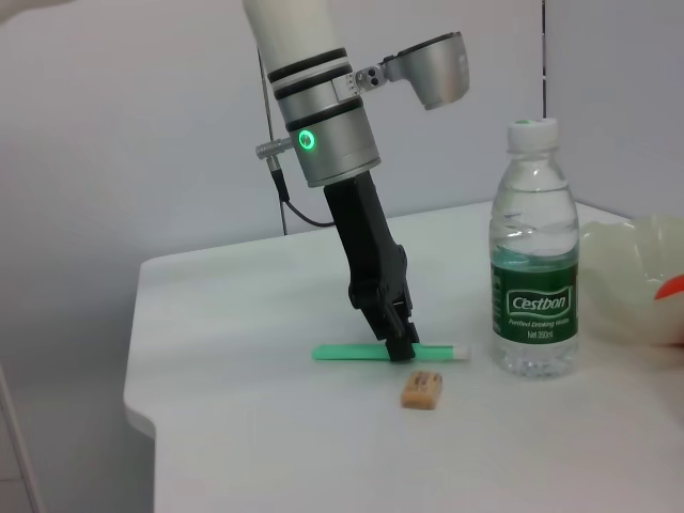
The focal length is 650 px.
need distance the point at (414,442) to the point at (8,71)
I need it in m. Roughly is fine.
Approximately 0.66 m
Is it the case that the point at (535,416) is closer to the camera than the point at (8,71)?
Yes
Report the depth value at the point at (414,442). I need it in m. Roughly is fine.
Approximately 0.40 m
